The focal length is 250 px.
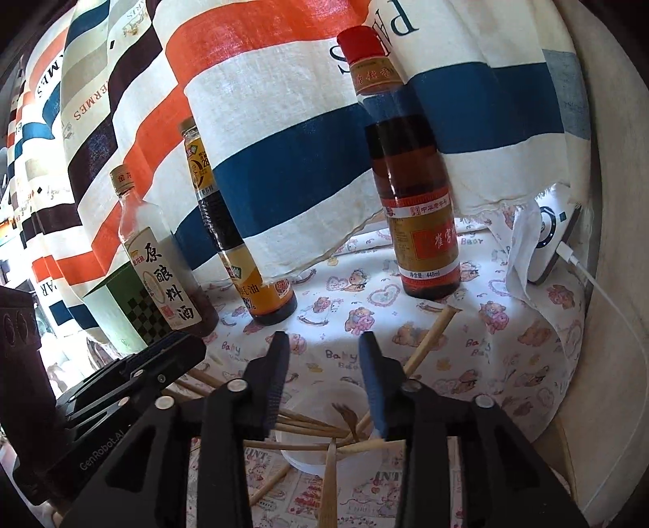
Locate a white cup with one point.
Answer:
(357, 459)

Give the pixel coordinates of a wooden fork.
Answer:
[345,414]

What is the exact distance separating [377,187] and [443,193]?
63 millimetres

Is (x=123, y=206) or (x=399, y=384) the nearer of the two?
(x=399, y=384)

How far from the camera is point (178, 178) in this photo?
249mm

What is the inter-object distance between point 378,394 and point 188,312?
0.289 meters

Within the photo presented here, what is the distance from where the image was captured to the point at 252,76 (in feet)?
0.455

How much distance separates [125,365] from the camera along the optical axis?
126mm

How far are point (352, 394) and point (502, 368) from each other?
0.496 feet

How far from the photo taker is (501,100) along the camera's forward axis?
110mm

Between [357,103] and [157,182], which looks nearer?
[357,103]

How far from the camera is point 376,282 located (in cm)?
28.0

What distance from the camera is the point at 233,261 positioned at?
0.245m

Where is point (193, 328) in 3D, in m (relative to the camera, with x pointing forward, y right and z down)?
(0.299, -0.177, 0.074)

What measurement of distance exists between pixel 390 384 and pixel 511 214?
0.691ft

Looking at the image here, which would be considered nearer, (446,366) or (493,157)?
(493,157)

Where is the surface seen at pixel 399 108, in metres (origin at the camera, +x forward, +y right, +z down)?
(0.159, 0.059, -0.130)

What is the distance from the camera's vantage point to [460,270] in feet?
0.786

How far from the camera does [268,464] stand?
0.251 metres
